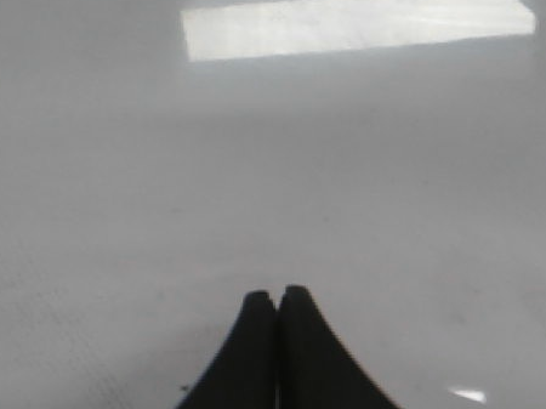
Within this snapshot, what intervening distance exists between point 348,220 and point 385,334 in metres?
0.029

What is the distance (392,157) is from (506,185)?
28mm

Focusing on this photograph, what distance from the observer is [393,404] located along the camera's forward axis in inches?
3.02

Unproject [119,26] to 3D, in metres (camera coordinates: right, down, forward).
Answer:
(-0.042, -0.049, 0.160)

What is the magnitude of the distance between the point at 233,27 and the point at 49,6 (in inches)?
2.04

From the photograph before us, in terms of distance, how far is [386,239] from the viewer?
147 mm

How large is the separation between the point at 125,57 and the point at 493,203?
0.336ft

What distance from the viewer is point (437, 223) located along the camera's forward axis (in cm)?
14.6

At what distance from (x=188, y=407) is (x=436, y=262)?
8.6 centimetres

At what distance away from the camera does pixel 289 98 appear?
154mm

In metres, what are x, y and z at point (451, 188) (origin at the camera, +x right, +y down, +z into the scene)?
(0.044, -0.004, 0.147)

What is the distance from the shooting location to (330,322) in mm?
146

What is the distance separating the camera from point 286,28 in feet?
0.511

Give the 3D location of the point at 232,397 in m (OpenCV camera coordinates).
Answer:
(-0.005, 0.025, 0.079)

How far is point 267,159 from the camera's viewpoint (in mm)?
153

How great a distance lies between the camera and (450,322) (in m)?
0.143

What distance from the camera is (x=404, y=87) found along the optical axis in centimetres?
15.1
